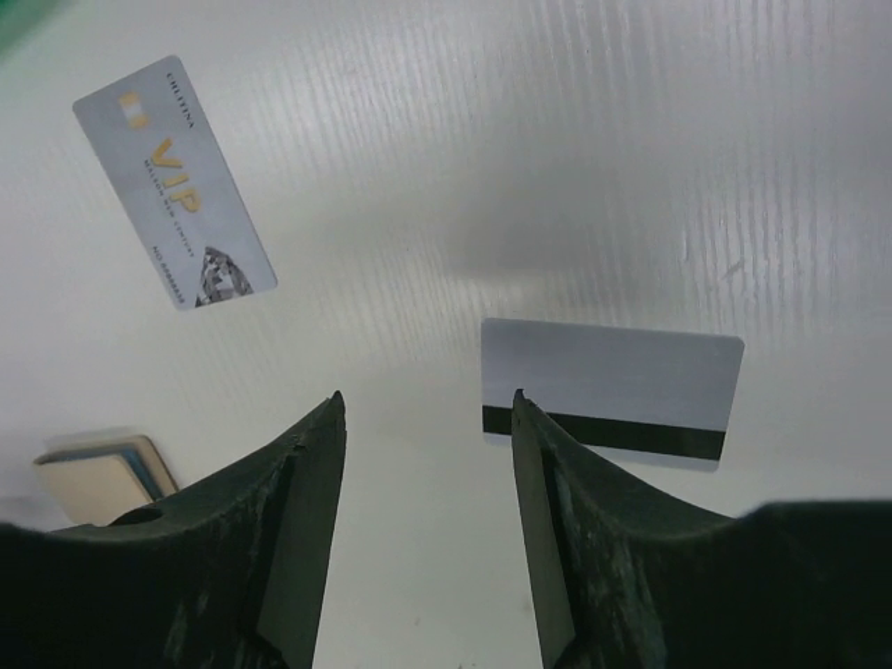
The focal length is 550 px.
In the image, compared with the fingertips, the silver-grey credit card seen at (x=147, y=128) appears higher.
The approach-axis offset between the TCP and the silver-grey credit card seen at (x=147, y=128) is 0.10 meters.
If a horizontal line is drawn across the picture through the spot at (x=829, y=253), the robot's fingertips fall below it.
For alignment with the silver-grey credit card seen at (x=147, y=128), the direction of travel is left.
